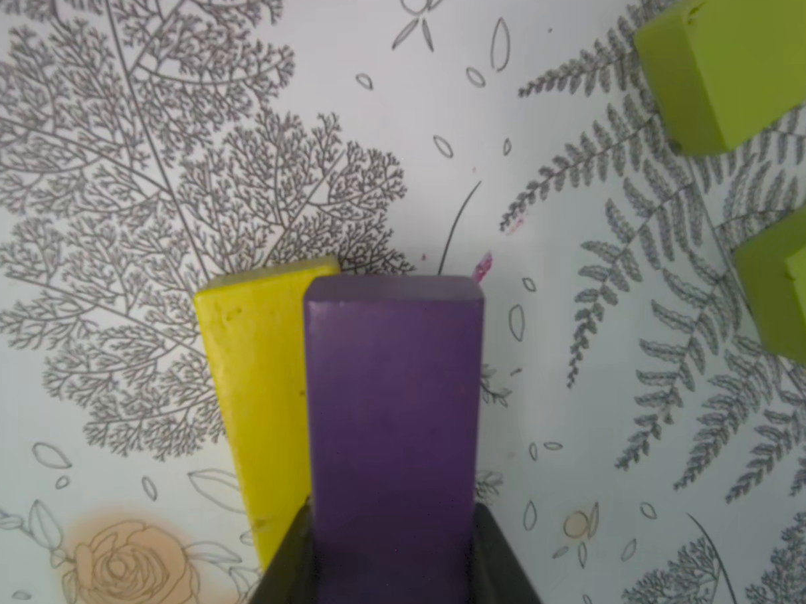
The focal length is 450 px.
- gripper pushed 20 mm where it points... still short of the yellow block at pixel 255,371? Answer yes or no.
= no
- sideways and vertical correction to aim the gripper at the purple block at pixel 394,446? (in mm) Digits only. Count left and up as positive.
= (-1, +29)
- Looking down from my wrist, is the yellow block at pixel 255,371 off to my left? Answer yes or no.
= yes
